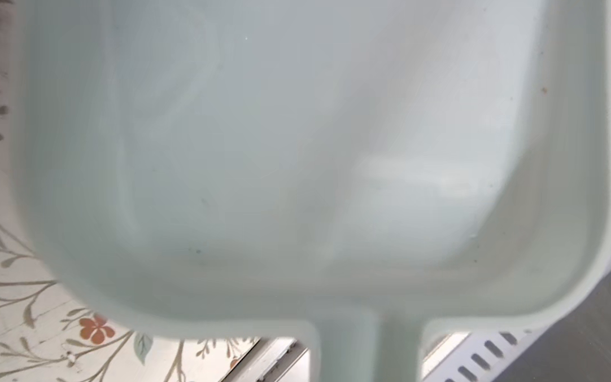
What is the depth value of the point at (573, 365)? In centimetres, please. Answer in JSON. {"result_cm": 22.1}
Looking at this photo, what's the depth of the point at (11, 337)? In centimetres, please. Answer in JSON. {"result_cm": 19.5}
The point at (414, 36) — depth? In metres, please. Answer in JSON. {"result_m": 0.101}
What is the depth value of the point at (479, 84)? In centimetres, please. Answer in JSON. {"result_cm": 9.9}
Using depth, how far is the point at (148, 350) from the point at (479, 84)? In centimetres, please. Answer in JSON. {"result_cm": 19.1}
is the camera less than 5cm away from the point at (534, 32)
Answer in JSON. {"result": false}
